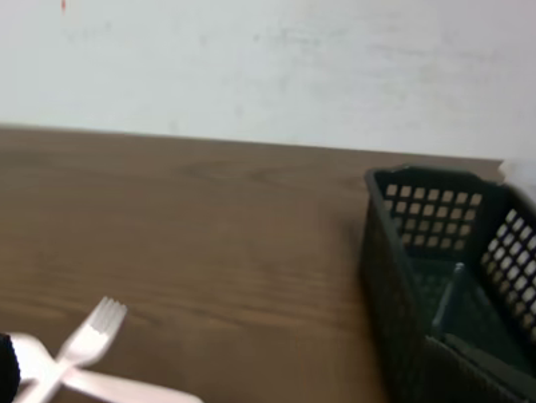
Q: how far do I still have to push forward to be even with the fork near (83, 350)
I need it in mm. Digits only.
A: 152
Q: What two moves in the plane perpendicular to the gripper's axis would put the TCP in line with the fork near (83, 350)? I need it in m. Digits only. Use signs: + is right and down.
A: -0.088, 0.148
